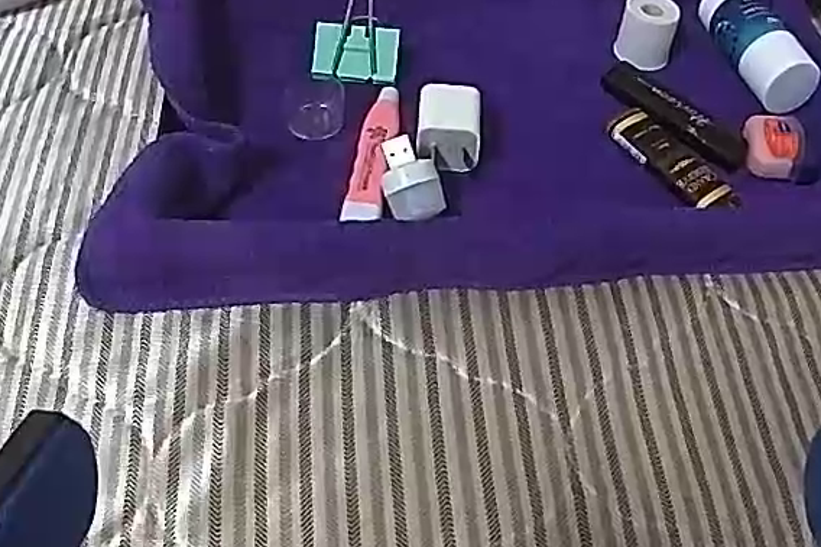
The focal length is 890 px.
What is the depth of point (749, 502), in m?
0.30
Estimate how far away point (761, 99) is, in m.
0.43
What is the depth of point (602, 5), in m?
0.49
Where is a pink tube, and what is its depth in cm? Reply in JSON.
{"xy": [369, 167], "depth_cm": 37.3}
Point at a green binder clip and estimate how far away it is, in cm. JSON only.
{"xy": [354, 47], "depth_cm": 42.3}
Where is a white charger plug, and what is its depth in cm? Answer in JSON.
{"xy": [453, 126], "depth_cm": 37.7}
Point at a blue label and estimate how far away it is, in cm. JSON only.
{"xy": [759, 39], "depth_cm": 43.1}
